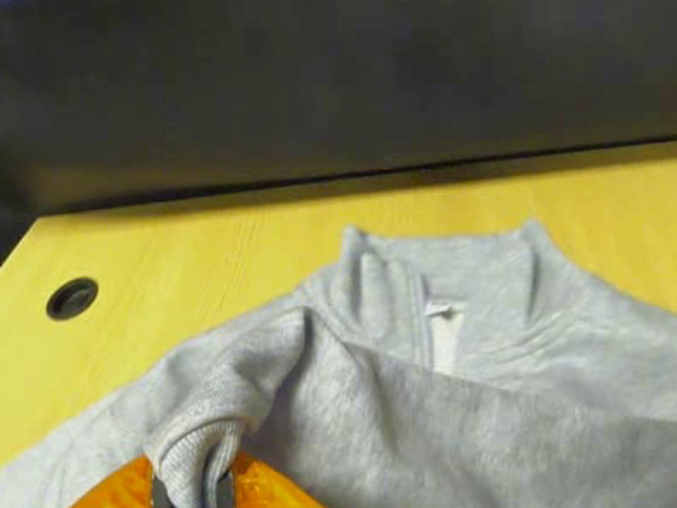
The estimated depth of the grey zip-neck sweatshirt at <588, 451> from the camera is 0.22 m.
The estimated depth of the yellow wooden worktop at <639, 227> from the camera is 0.37 m.
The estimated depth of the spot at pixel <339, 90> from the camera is 0.41 m.
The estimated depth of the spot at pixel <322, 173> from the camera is 0.48 m.
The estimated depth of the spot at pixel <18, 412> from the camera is 0.37 m.
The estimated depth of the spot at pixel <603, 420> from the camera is 0.23 m.
